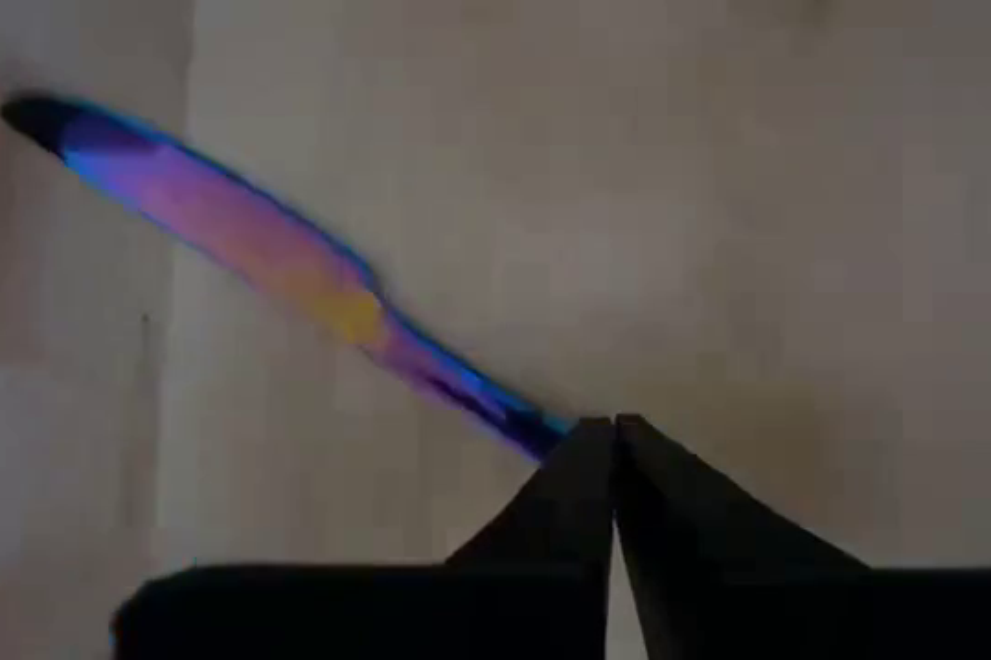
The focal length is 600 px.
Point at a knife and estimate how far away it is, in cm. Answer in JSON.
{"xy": [256, 247], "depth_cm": 14.7}
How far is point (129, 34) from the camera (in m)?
0.153
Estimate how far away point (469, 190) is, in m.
0.146
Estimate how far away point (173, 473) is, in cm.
14.5
